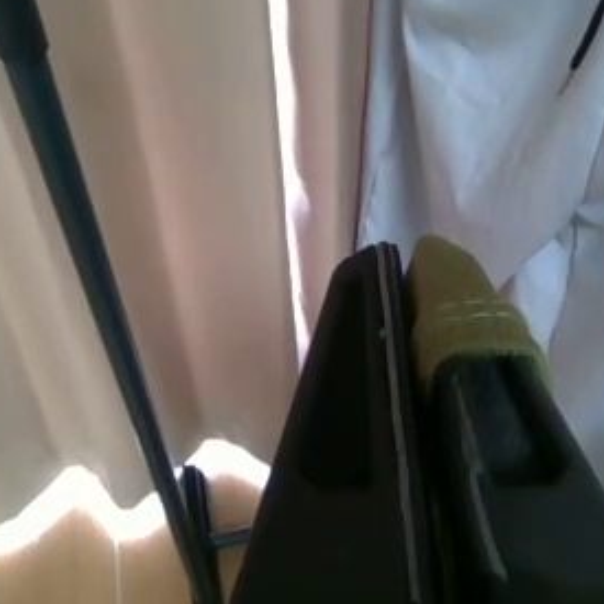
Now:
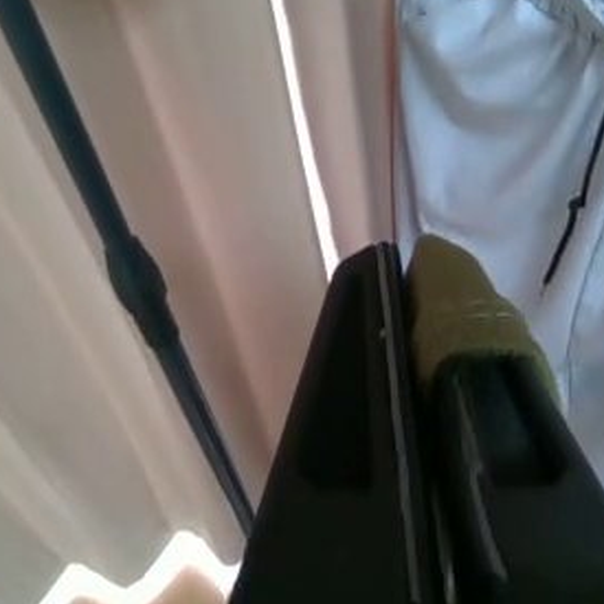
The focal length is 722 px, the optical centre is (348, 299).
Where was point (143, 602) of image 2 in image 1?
[16, 545]
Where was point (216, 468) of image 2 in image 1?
[95, 309]
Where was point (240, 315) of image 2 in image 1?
[161, 162]
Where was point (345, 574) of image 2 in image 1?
on the gripper
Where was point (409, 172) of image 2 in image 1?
out of view
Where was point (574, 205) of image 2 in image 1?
out of view
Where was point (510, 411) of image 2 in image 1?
on the gripper
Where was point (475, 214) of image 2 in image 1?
out of view
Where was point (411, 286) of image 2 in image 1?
on the gripper
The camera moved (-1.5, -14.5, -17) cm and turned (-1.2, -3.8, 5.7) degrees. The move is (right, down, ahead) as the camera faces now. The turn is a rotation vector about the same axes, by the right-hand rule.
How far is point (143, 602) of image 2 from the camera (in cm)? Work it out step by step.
Match in image 1: (16, 545)
Lens distortion: small
Without the rotation = (16, 545) rotated by (1.2, 3.8, -5.7) degrees = (99, 550)
Shift in y = 550 - 602 = -52 px
Pixels from centre = 550 - 299 = 251 px
Depth = (focal length * move down - pixels from centre * move ahead) / shift = (722 * (-14.5) - 251 * (-17)) / (-52) = (-10469 - (-4267)) / (-52) = -6202 / (-52) = 119.3 cm
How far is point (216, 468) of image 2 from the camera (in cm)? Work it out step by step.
Match in image 1: (95, 309)
Lens distortion: small
Without the rotation = (95, 309) rotated by (1.2, 3.8, -5.7) degrees = (149, 316)
Shift in y = 316 - 468 = -152 px
Pixels from centre = 316 - 299 = 17 px
Depth = (focal length * move down - pixels from centre * move ahead) / shift = (722 * (-14.5) - 17 * (-17)) / (-152) = (-10469 - (-289)) / (-152) = -10180 / (-152) = 67.0 cm
